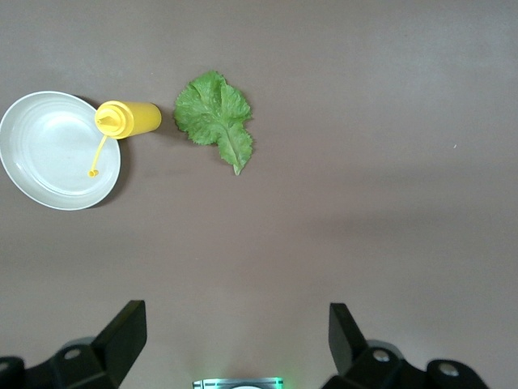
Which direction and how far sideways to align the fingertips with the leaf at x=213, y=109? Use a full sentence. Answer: The TCP must translate sideways to align with the leaf at x=213, y=109, by 64 millimetres left.
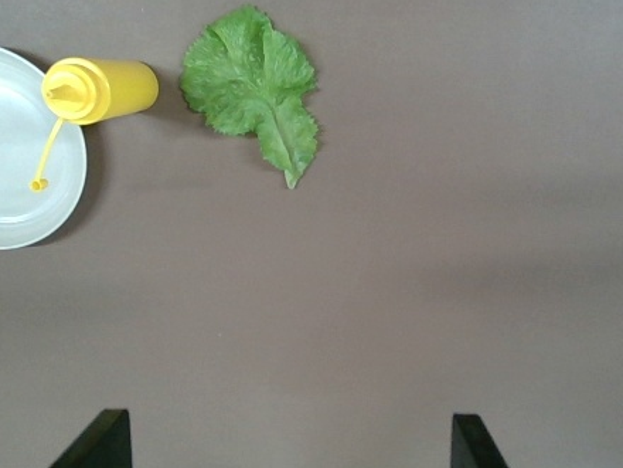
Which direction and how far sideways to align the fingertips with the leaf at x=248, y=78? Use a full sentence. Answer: The TCP must translate sideways to align with the leaf at x=248, y=78, by 64 millimetres left.
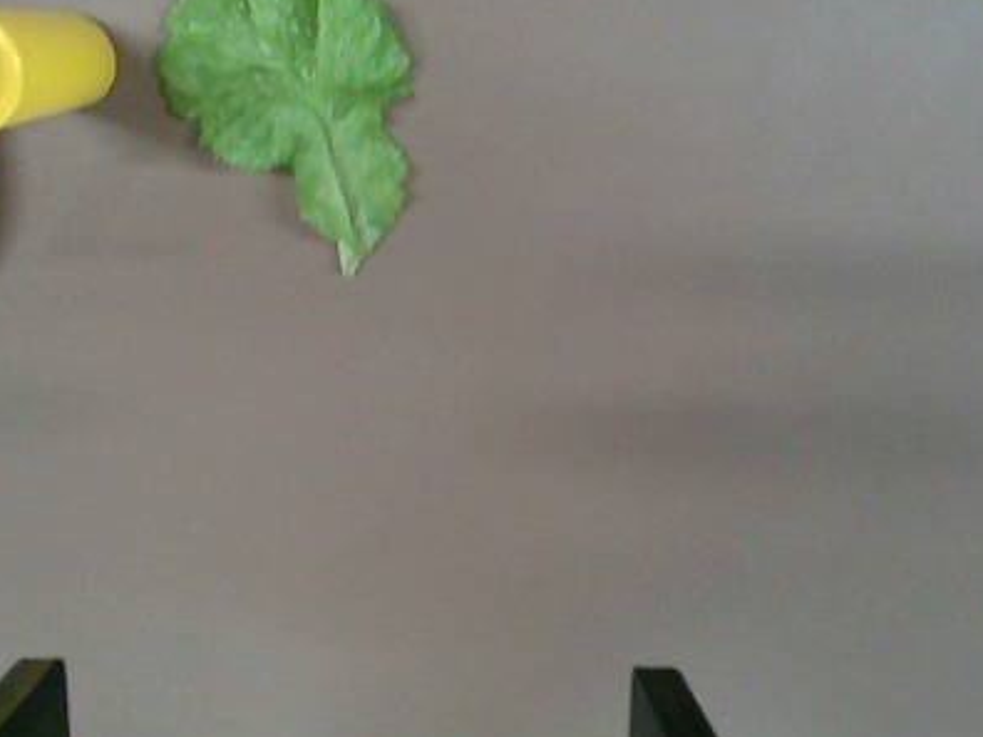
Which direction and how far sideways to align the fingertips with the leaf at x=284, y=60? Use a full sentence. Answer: The TCP must translate sideways to align with the leaf at x=284, y=60, by 54 millimetres left.
